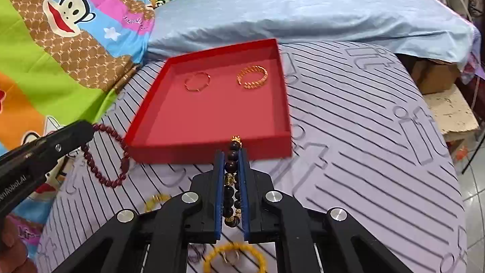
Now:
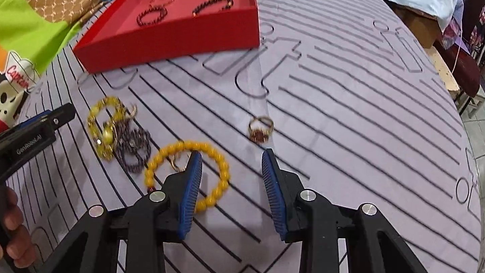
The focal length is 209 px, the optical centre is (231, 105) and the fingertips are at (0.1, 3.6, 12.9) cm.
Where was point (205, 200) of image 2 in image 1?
out of view
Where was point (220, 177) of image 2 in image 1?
[259, 269]
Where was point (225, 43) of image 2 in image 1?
[263, 155]
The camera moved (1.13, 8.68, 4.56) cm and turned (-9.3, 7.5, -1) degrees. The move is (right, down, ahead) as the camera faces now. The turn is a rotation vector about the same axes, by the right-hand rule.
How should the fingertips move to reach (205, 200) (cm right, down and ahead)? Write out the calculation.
Same point in image 1: out of view, so can't triangulate
Depth by eye ≈ 13.6 cm
Right of the camera ≈ -1.8 cm
Down from the camera ≈ 6.7 cm
From the fingertips = (right, down, depth) - fingertips = (-1.8, 6.7, 13.6) - (0.1, 3.6, 12.9) = (-1.9, 3.1, 0.7) cm
Between the fingers? no
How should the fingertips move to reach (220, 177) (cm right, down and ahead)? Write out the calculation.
Same point in image 1: (259, 269)
Lens distortion: too large to triangulate
Depth by eye ≈ 14.6 cm
Right of the camera ≈ -0.9 cm
Down from the camera ≈ 5.2 cm
From the fingertips = (right, down, depth) - fingertips = (-0.9, 5.2, 14.6) - (0.1, 3.6, 12.9) = (-1.0, 1.6, 1.7) cm
Between the fingers? no
